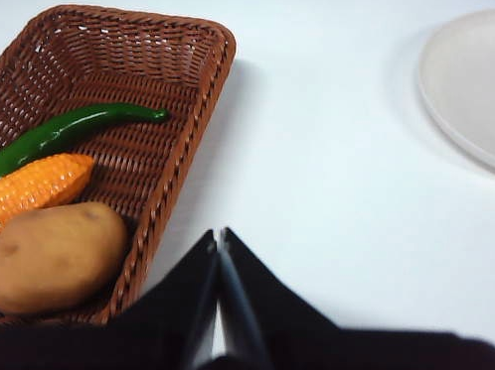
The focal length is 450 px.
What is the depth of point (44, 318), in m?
0.28
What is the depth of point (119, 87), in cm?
43.2
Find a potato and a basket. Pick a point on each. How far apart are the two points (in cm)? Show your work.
Potato: at (54, 255), depth ≈ 26.4 cm
Basket: at (78, 56), depth ≈ 44.1 cm
Offset in the image plane ≈ 16.2 cm
Depth offset = 44.1 − 26.4 = 17.7 cm
Straight-line distance = √(offset in the image plane² + depth offset²) = √(16.2² + 17.7²) = 24.0 cm
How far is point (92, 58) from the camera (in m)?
0.44
